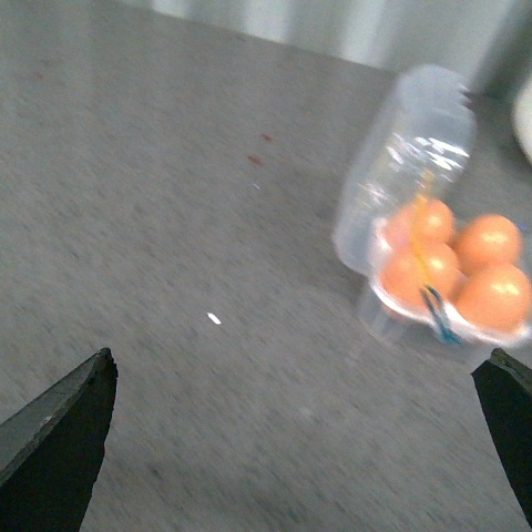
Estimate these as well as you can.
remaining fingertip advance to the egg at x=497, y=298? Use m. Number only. 0.124
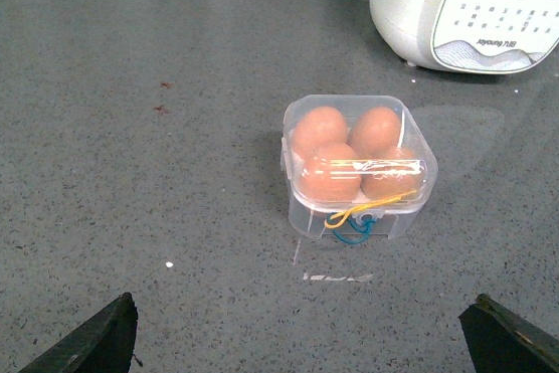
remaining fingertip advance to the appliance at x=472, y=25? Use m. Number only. 0.386
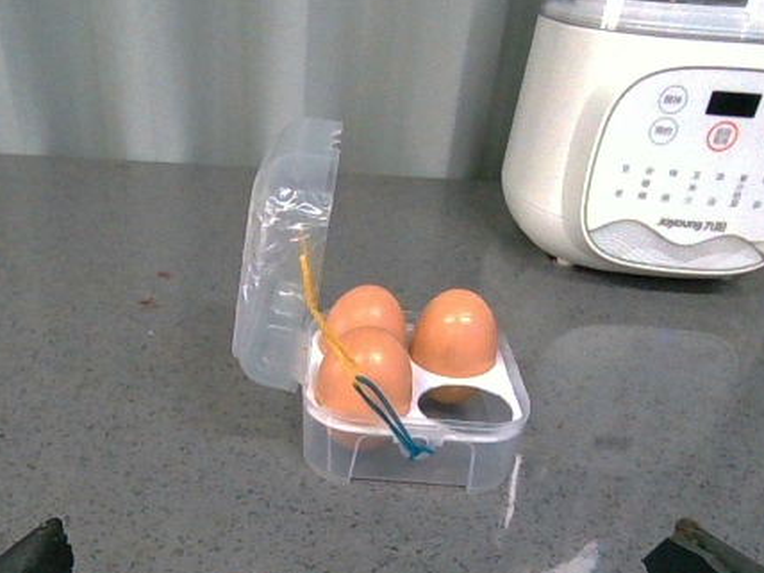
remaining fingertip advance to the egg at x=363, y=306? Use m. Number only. 0.233
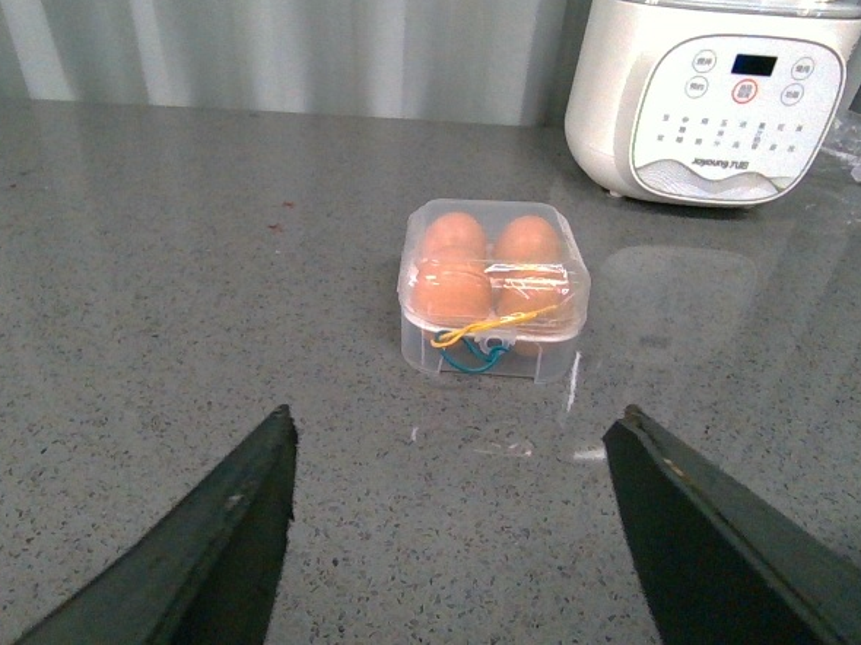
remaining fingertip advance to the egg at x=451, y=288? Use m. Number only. 0.180
